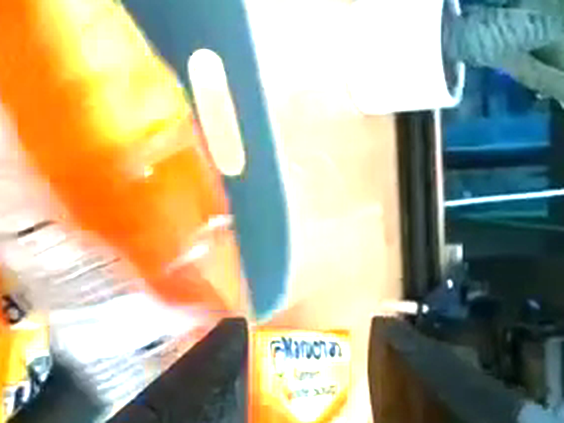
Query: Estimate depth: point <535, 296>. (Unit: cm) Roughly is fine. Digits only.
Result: 104
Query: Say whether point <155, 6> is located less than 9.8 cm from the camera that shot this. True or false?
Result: false
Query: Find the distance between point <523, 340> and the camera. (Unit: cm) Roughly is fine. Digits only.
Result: 61
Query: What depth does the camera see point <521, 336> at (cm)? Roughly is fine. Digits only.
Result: 62
